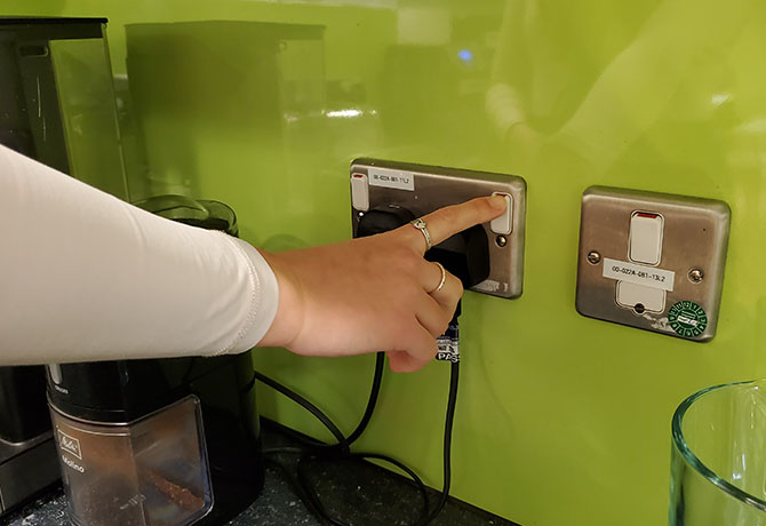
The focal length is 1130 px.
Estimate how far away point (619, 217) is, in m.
0.721
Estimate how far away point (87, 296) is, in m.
0.589
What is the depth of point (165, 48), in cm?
96.6
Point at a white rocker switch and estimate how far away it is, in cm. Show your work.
Position in the image: (646, 237)
Endpoints: (645, 212), (646, 264)
Size in the image = √((646 - 645)² + (264 - 212)²) = 52 px
True size ≈ 3.3 cm
Distance = focal length · true size / size in the image = 1130 · 3.3 / 52 = 71.7 cm
